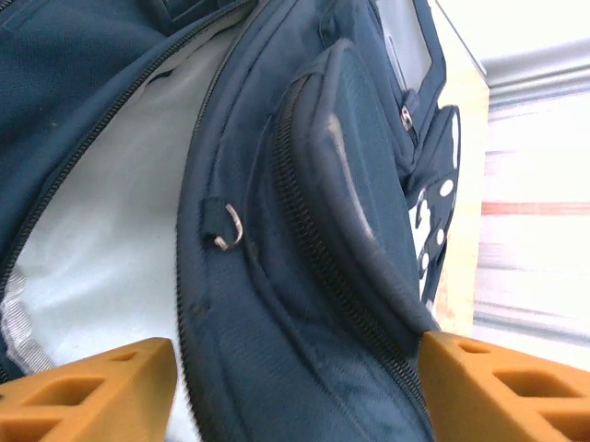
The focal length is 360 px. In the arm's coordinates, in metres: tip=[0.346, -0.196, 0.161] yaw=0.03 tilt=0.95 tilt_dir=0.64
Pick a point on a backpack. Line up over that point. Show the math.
Backpack: at (304, 276)
Where the gripper would land: (299, 354)
Gap right in the image ≈ 0.006 m
Gap up in the image ≈ 0.020 m
Image right, in the arm's axes = (cos(yaw), sin(yaw)) = (cos(0.03), sin(0.03)) = (1.000, 0.030)
Image up, in the arm's axes = (-sin(yaw), cos(yaw)) = (-0.030, 1.000)
Move = gap right · image right + gap up · image up = 0.006 · (1.000, 0.030) + 0.020 · (-0.030, 1.000) = (0.005, 0.020) m
New position = tip + move = (0.346, -0.196) + (0.005, 0.020) = (0.351, -0.176) m
Distance to move = √(0.005² + 0.020²) = 0.021 m
Lined up before the move (within 0.02 m)? 0.021 ≥ 0.02, so no
